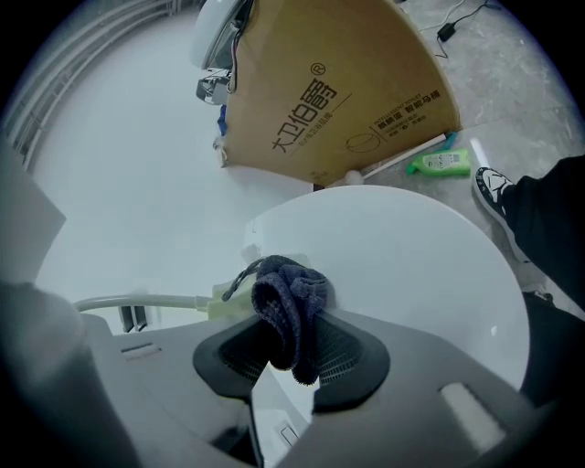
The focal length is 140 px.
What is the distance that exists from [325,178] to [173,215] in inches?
33.25

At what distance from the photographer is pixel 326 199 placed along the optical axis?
15.6 centimetres

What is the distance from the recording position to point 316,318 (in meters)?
0.09

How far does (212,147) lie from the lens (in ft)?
1.95

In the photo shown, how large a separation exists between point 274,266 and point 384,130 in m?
0.57

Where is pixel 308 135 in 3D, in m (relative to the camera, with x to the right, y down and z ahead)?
(0.057, -0.382, 0.445)

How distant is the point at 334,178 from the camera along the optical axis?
2.546 ft

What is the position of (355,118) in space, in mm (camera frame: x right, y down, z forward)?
(197, -382, 336)

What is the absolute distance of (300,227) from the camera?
19.8 cm

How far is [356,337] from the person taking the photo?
56 millimetres

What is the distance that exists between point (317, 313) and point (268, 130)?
1.853ft

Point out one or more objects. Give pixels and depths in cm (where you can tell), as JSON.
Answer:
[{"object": "handle", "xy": [138, 303]}, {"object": "bunched cloth", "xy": [290, 306], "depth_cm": 8.5}]

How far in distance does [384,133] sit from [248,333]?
0.63 metres

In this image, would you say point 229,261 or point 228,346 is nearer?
point 228,346

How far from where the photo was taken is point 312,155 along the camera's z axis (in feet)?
1.88

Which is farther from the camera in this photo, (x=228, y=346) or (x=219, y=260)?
(x=219, y=260)

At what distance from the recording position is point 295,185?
0.82 meters

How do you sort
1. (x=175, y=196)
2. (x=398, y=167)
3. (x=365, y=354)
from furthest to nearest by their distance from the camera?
(x=175, y=196) > (x=398, y=167) > (x=365, y=354)
